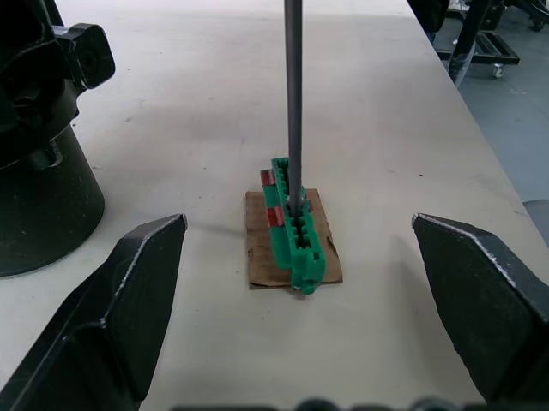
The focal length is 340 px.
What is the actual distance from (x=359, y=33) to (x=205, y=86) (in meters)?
0.127

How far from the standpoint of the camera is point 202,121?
0.518ft

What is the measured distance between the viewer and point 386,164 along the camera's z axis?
13.4cm

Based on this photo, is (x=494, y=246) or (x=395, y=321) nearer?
(x=494, y=246)

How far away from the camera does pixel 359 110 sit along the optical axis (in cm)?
16.4

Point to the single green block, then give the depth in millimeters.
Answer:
[296, 235], 95 millimeters

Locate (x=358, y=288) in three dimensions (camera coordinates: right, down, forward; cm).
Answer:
(2.4, 2.3, 9.6)

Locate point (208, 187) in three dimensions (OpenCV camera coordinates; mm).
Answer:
(-25, -6, 125)

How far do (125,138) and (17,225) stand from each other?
71mm

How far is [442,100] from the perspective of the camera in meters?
0.172

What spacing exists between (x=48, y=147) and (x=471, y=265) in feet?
0.329

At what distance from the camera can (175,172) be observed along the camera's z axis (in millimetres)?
131

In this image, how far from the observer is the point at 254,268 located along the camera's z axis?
0.326ft

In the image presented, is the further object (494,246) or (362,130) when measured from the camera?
(362,130)

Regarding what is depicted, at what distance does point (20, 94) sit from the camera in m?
0.075

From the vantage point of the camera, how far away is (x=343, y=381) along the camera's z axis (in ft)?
0.258
